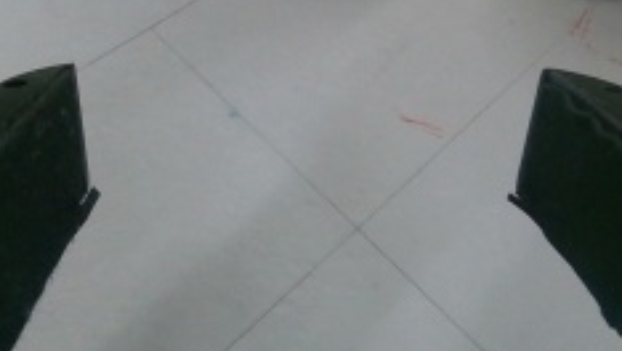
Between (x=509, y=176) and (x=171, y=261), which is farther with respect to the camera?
(x=509, y=176)

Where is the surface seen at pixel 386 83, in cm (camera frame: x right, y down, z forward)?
(2.4, -2.9, 18.5)

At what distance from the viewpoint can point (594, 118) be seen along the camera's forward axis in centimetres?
8.3

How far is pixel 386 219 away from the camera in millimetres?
162

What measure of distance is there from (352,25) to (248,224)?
0.268 feet

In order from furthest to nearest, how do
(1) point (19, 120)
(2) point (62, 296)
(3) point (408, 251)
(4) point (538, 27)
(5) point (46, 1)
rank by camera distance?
(4) point (538, 27) → (5) point (46, 1) → (3) point (408, 251) → (2) point (62, 296) → (1) point (19, 120)

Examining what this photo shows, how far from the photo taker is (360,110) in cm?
17.8

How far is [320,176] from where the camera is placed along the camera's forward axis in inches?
6.51

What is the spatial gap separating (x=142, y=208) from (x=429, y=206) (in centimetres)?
7.9

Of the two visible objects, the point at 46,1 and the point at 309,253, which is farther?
the point at 46,1

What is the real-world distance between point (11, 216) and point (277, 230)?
85 mm

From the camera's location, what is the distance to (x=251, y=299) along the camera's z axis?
0.476 ft

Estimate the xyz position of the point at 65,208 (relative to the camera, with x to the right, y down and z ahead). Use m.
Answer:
(-0.041, 0.006, 0.093)

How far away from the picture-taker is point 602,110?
8.3cm

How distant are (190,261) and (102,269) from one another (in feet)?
0.072

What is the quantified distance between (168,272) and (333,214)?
0.047 metres

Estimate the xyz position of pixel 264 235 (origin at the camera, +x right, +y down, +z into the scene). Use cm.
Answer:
(-1.3, 1.6, 15.4)

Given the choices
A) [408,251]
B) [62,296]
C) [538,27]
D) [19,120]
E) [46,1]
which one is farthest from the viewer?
[538,27]

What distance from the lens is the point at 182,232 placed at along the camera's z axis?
15.1 centimetres

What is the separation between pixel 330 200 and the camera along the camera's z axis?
162 millimetres

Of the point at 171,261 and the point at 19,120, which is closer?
the point at 19,120

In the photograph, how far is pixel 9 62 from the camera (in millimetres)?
167
